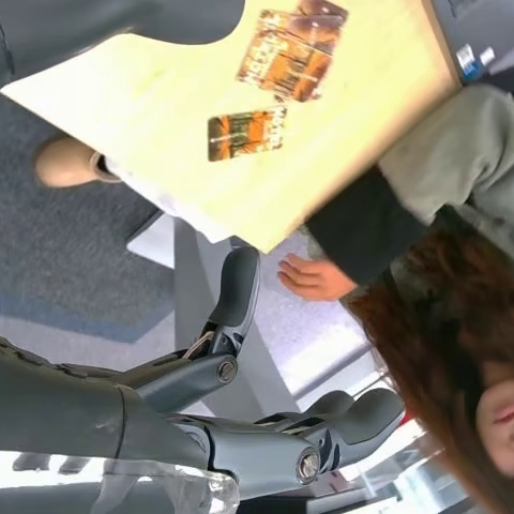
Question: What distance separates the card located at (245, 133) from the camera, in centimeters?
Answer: 46.9cm

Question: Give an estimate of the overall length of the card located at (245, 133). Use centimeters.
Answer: 8.2cm

